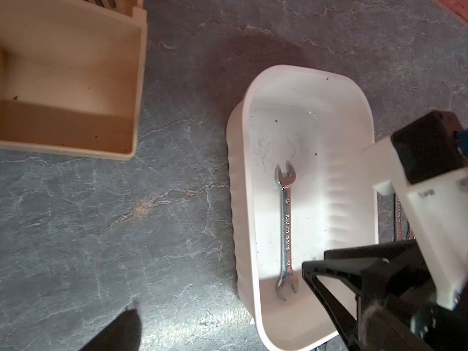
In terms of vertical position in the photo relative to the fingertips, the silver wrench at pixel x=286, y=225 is further up.
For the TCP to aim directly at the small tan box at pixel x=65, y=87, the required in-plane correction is 5.6 inches left and 2.8 inches up.
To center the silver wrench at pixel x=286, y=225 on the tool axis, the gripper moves 1.6 inches right and 3.1 inches down.
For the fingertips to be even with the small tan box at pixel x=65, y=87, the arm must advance 5.0 inches.
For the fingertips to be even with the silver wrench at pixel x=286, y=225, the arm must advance 6.7 inches.
